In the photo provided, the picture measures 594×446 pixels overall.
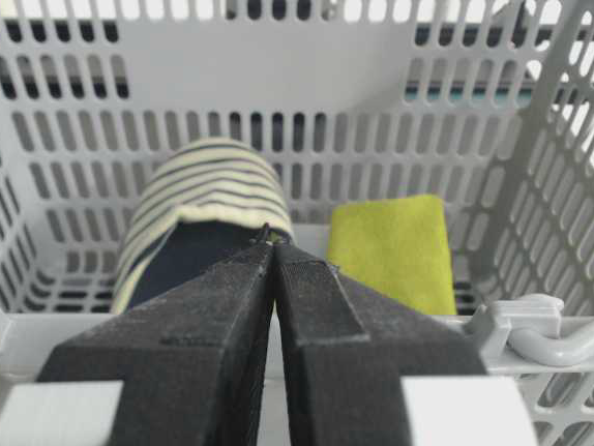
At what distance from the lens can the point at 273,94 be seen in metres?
0.479

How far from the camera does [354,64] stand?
0.465m

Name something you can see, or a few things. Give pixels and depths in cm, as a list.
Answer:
- slipper [201,212]: 40.3 cm
- cloth [394,250]: 43.1 cm

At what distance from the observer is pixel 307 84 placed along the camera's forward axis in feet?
1.556

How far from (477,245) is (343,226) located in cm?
16.2

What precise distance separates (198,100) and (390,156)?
15.4 cm

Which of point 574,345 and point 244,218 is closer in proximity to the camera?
point 574,345

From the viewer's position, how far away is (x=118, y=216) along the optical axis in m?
0.543

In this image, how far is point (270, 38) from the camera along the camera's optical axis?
451mm

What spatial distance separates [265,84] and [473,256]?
0.233 m

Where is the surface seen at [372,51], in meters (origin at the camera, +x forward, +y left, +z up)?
(0.459, -0.052, 0.119)

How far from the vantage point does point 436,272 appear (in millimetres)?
414

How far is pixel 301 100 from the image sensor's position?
48.4cm

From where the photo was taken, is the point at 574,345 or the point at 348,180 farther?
the point at 348,180

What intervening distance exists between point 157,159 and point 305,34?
15.4 cm

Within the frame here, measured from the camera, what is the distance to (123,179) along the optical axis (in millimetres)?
527

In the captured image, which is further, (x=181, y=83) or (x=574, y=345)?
(x=181, y=83)

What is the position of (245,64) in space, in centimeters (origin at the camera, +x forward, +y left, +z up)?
(46.3, 3.6, 11.1)
